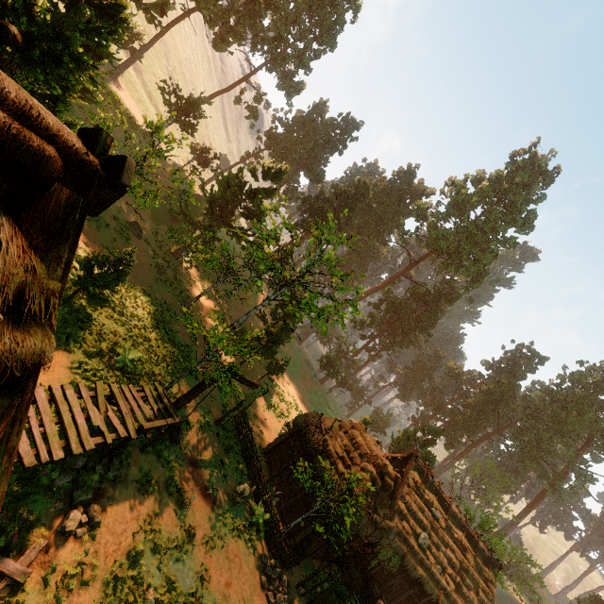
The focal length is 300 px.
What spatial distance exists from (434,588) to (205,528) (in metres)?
18.6

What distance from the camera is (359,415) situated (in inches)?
2950

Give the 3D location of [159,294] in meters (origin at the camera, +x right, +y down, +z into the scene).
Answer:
(-10.36, -0.51, 21.89)

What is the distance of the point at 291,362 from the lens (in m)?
45.3

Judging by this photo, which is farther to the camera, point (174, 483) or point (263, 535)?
point (263, 535)

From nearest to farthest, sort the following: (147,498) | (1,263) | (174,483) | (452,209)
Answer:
(1,263)
(147,498)
(174,483)
(452,209)

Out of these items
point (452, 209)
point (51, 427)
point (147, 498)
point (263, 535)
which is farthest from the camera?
point (452, 209)

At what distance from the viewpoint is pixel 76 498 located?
7988mm

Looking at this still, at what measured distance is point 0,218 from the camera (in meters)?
2.63

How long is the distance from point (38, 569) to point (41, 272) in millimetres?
8055

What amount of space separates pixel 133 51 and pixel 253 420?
1620 inches

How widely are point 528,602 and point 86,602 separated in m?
88.1

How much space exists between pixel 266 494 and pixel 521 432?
200 ft

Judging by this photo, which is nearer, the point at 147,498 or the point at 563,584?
the point at 147,498

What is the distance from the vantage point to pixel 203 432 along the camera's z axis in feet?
52.2

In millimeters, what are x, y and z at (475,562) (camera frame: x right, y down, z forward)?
(13485, 20245, 23516)

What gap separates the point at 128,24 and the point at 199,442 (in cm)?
2299

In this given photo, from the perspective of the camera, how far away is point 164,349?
17281mm

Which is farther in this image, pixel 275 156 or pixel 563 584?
pixel 563 584

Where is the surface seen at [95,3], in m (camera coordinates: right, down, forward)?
(-6.11, -8.86, 8.95)

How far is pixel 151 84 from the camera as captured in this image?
42906 millimetres

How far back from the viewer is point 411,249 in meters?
75.2

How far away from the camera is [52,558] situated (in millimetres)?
7066
